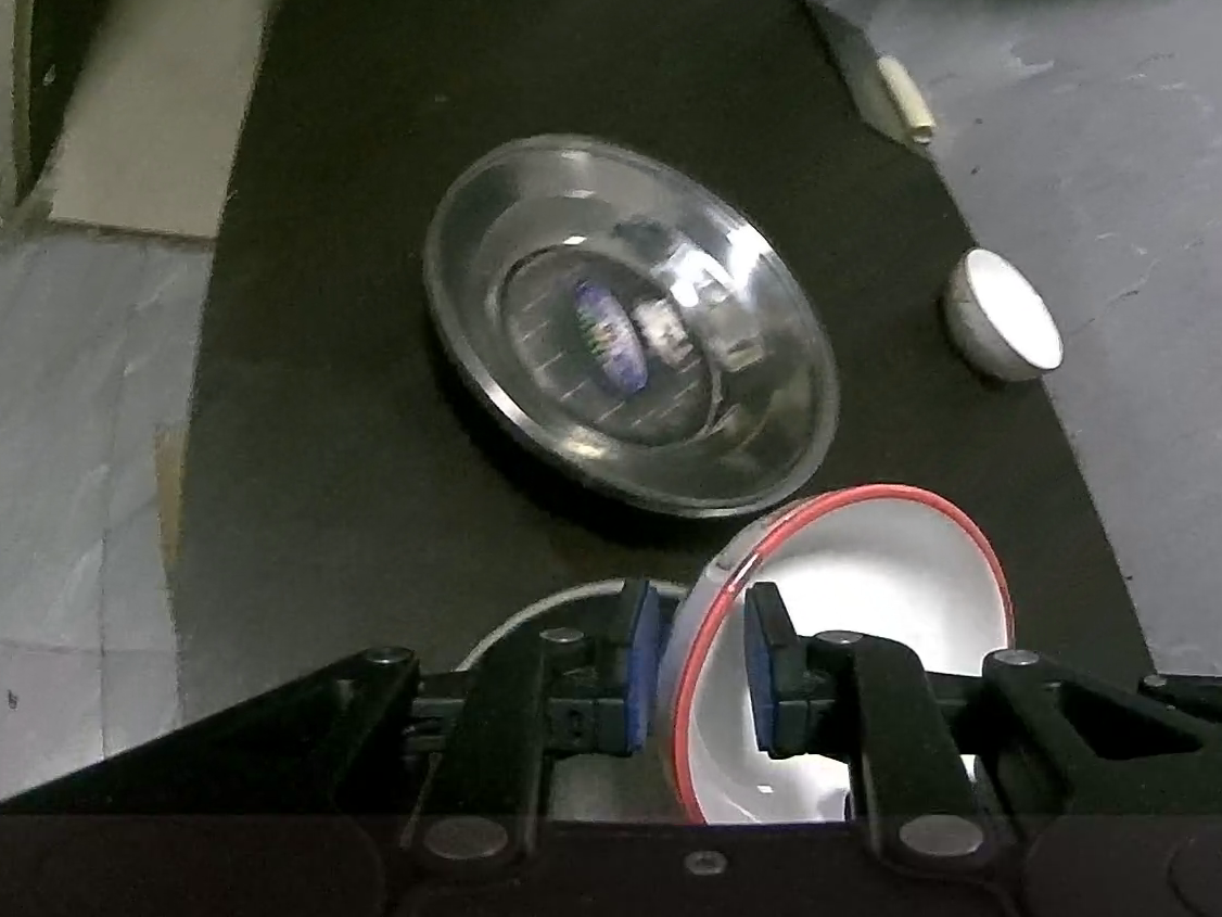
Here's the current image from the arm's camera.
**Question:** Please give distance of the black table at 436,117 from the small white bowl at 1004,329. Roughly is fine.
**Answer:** About 32cm.

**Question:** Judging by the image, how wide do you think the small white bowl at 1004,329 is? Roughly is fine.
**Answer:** About 8cm.

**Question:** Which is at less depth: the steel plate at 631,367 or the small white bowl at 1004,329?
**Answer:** Should be the steel plate.

